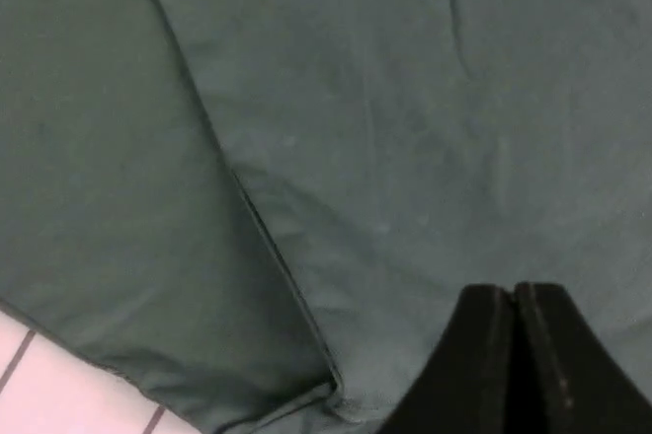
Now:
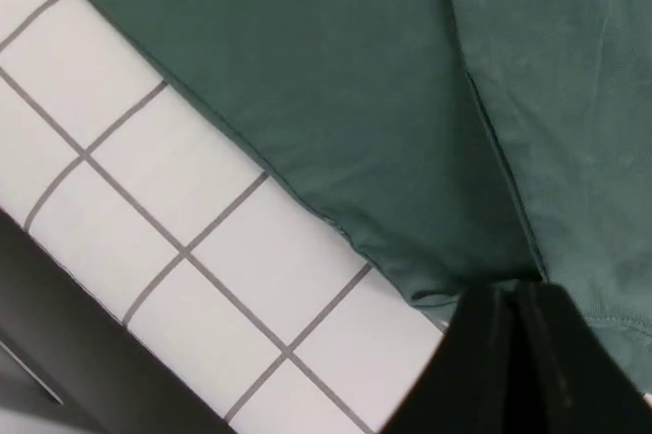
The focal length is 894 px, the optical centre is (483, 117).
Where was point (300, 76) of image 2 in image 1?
[50, 216]
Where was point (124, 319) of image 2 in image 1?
out of view
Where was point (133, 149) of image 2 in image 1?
out of view
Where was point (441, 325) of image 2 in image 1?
out of view
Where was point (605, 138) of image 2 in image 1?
[391, 203]
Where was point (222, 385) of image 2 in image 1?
out of view
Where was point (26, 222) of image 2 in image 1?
out of view
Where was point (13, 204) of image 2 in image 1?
out of view
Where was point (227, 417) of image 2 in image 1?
out of view
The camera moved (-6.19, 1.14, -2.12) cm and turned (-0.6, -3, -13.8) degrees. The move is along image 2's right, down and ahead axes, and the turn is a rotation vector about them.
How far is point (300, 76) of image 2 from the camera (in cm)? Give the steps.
In image 1: (50, 216)
Lens distortion: small
Without the rotation = (50, 216) rotated by (0.6, 3, 13.8) degrees = (97, 106)
Shift in x = 97 − 300 = -203 px
Pixels from centre = 97 − 483 = -386 px
Depth = (focal length × move right − pixels from centre × move ahead) ÷ shift = (894 × (-6.19) − (-386) × (-2.12)) ÷ (-203) = (-5533.86 − 818.32) ÷ (-203) = -6352.18 ÷ (-203) = 31.3 cm
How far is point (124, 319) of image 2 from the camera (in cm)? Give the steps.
In image 1: out of view, so can't triangulate
Depth ≈ 31.4 cm
